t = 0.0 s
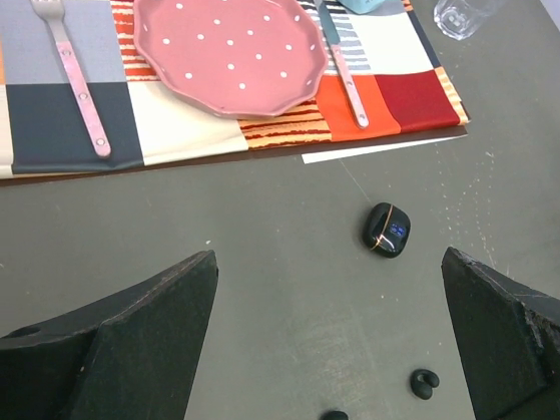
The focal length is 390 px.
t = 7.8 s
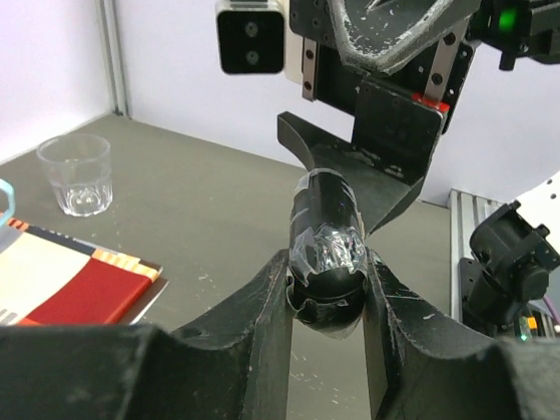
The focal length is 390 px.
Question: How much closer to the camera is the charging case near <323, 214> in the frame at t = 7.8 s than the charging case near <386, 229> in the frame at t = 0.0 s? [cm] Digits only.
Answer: 25.5

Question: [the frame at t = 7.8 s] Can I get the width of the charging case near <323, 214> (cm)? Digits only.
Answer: 2.3

